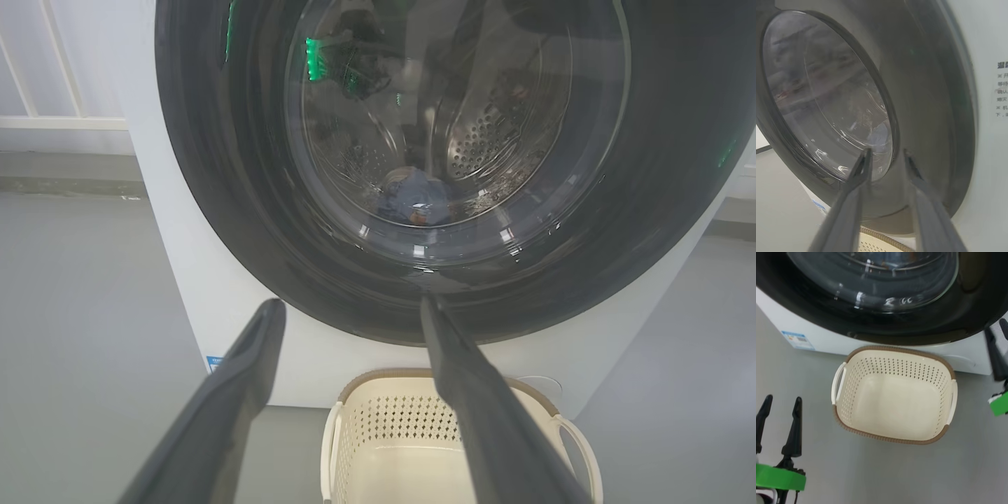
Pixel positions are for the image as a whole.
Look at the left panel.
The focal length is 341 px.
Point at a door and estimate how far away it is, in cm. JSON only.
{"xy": [209, 210], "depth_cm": 30.7}
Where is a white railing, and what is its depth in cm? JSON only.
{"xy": [20, 121], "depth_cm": 111.4}
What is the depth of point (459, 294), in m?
0.36
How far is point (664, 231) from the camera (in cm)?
29.7
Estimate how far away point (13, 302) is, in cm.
69.4
